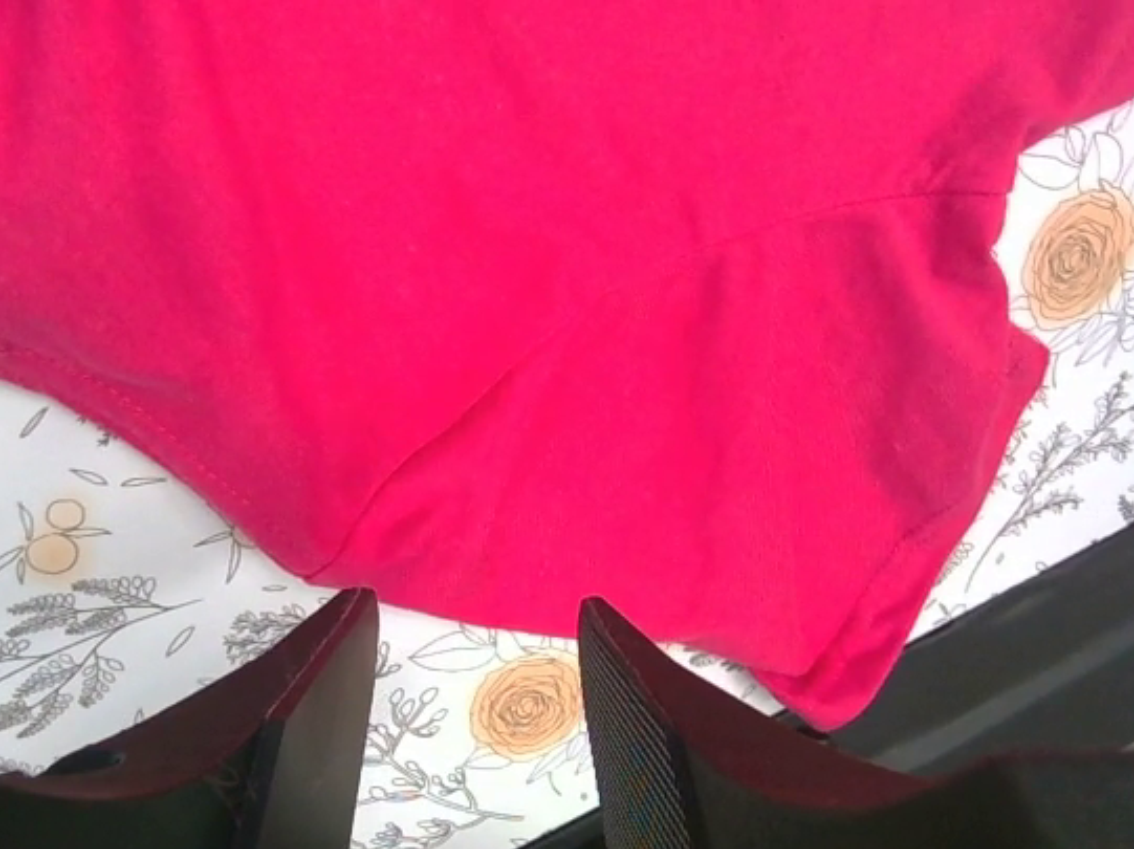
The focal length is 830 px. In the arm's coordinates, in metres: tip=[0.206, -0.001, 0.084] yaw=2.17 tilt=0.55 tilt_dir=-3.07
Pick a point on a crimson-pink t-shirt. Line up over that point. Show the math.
Crimson-pink t-shirt: pixel (525, 309)
Where the gripper would land: (399, 487)
Error right in the picture ≈ 0.034 m
Error up in the picture ≈ 0.041 m
Picture right, in the arm's axes = (cos(yaw), sin(yaw)) = (cos(2.17), sin(2.17)) = (-0.564, 0.826)
Picture up, in the arm's axes = (-sin(yaw), cos(yaw)) = (-0.826, -0.564)
Move = error right · picture right + error up · picture up = 0.034 · (-0.564, 0.826) + 0.041 · (-0.826, -0.564) = (-0.053, 0.005) m
Target = tip + move = (0.206, -0.001) + (-0.053, 0.005) = (0.153, 0.004) m
Length of the move = √((-0.053)² + 0.005²) = 0.053 m
Lined up before moving (within 0.02 m)? 0.053 ≥ 0.02, so no
